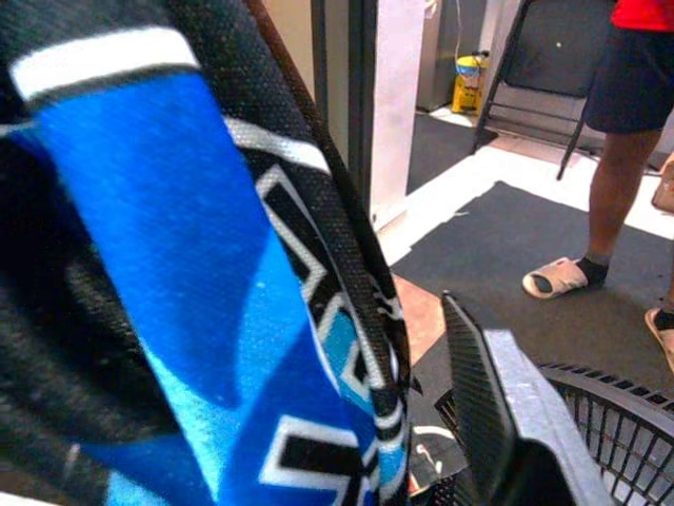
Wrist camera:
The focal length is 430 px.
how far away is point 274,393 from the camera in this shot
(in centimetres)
The depth is 7.0 centimetres.
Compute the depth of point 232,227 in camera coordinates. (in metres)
Estimated at 0.067 metres.
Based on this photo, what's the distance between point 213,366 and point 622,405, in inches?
The distance is about 12.4 inches.
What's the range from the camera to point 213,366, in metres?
Its depth is about 0.067 metres.
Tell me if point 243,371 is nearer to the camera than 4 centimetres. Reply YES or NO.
NO
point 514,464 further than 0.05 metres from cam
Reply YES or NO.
YES
